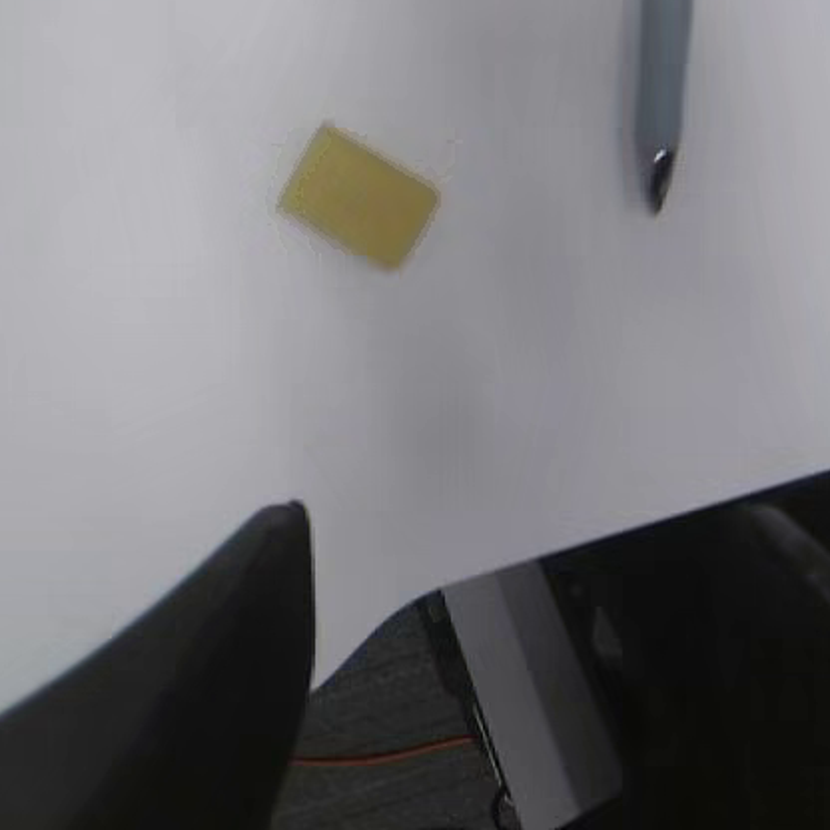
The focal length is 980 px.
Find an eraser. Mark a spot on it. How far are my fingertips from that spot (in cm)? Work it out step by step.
Where the fingertips would meet: pixel (517, 606), depth: about 12.0 cm
Eraser: pixel (346, 192), depth: about 22.5 cm
Forward = object depth - fingertip depth = 22.5 - 12.0 = 10.5 cm
Right of the fingertips: about -3.7 cm
Down from the fingertips: about -6.4 cm
Total distance = sqrt(forward^2 + right^2 + down^2) = sqrt(10.5^2 + (-3.7)^2 + (-6.4)^2) = 12.8 cm
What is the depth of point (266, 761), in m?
0.102
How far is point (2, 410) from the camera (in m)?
0.244
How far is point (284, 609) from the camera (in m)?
0.106
